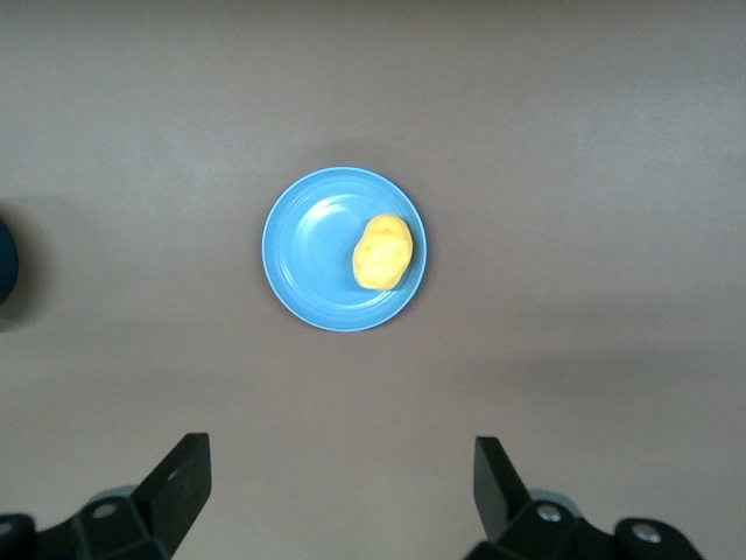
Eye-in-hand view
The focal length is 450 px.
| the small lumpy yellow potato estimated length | 88 mm. |
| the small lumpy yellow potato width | 62 mm. |
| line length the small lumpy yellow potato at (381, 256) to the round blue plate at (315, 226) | 102 mm. |
